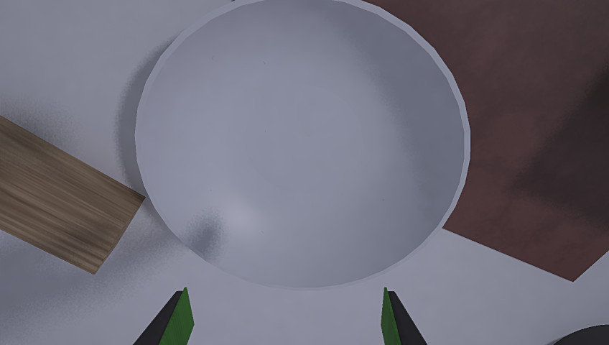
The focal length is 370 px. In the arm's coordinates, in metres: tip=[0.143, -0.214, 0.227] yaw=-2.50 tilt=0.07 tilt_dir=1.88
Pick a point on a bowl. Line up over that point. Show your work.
Bowl: at (302, 141)
Spot straight below the gripper: (303, 140)
Offset right in the image ~ -0.001 m
Offset up in the image ~ -0.001 m
Image right, in the arm's axes = (cos(yaw), sin(yaw)) = (cos(-2.50), sin(-2.50)) = (-0.801, -0.598)
Image up, in the arm's axes = (-sin(yaw), cos(yaw)) = (0.598, -0.801)
Move = offset right * image right + offset up * image up = -0.001 * (-0.801, -0.598) + (-0.001) * (0.598, -0.801) = (0.000, 0.001) m
Target = tip + move = (0.143, -0.214) + (0.000, 0.001) = (0.143, -0.213) m
Distance to move = sqrt(0.000**2 + 0.001**2) = 0.001 m
Lined up to begin with (within 0.02 m)? 0.001 < 0.02, so yes
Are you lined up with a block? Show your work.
Block: at (60, 200)
Spot straight below the gripper: (303, 140)
Offset right in the image ~ -0.155 m
Offset up in the image ~ -0.029 m
Image right, in the arm's axes = (cos(yaw), sin(yaw)) = (cos(-2.50), sin(-2.50)) = (-0.801, -0.598)
Image up, in the arm's axes = (-sin(yaw), cos(yaw)) = (0.598, -0.801)
Move = offset right * image right + offset up * image up = -0.155 * (-0.801, -0.598) + (-0.029) * (0.598, -0.801) = (0.107, 0.116) m
Target = tip + move = (0.143, -0.214) + (0.107, 0.116) = (0.250, -0.098) m
Distance to move = sqrt(0.107**2 + 0.116**2) = 0.158 m
Lined up (within 0.02 m)? 0.158 >= 0.02, so no
